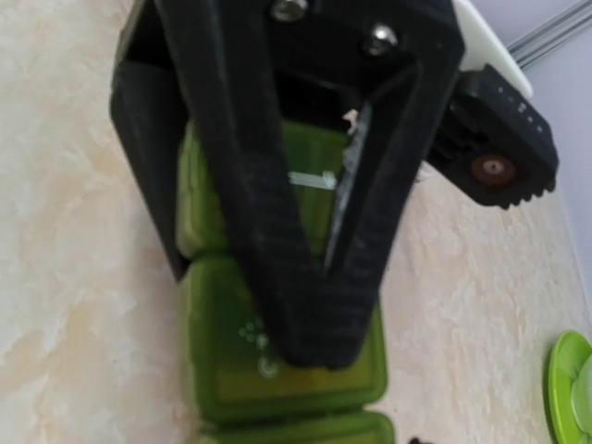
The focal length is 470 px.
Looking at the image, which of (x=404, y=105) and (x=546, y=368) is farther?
(x=546, y=368)

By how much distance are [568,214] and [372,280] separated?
650mm

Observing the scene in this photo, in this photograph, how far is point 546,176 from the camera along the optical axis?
0.146m

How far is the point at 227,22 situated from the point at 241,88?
0.011 m

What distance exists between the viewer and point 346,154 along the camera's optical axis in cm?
9.7

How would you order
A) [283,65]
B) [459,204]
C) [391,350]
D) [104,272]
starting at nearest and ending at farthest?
1. [283,65]
2. [104,272]
3. [391,350]
4. [459,204]

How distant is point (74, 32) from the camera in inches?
8.75

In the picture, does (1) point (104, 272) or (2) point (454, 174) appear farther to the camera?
(1) point (104, 272)

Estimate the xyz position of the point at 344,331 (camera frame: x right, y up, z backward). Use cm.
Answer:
(0.9, -1.9, -8.0)

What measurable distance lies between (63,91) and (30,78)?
1.6cm

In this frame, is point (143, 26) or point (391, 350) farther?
point (391, 350)

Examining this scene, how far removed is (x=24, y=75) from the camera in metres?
0.197

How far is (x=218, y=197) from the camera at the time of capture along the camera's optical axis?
0.262ft

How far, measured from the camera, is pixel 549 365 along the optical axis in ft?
1.254

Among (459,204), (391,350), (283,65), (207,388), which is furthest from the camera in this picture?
(459,204)

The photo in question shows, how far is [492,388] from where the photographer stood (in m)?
0.334

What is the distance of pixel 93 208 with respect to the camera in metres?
0.197

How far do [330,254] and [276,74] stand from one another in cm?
4.0

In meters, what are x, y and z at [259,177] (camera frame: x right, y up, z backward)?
(-0.005, 0.007, -0.075)

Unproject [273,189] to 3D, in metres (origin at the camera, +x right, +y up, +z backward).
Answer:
(-0.003, 0.005, -0.076)

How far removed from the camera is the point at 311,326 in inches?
3.01

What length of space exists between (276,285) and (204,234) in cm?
1.5

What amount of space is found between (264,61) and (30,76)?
176 mm
